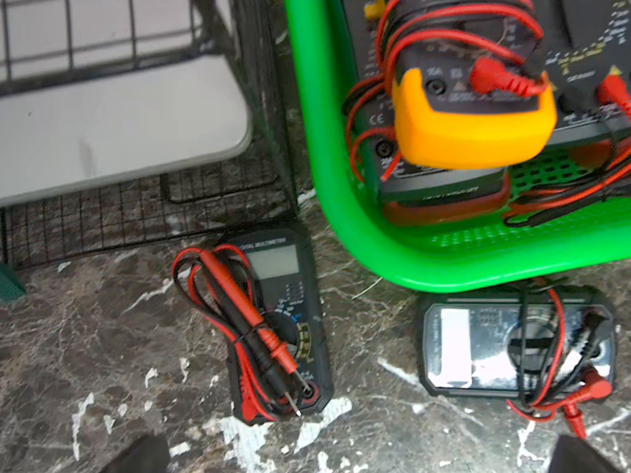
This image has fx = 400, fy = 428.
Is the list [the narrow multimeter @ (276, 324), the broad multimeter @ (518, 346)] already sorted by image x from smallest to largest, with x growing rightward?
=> yes
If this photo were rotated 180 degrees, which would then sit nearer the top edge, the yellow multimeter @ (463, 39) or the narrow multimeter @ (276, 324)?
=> the narrow multimeter
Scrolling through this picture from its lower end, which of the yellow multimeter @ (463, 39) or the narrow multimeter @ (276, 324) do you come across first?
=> the narrow multimeter
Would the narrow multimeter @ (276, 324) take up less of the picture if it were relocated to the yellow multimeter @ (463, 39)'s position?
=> no
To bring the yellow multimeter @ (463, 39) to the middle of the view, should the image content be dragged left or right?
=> left
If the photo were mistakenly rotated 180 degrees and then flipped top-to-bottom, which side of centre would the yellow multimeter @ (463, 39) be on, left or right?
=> left
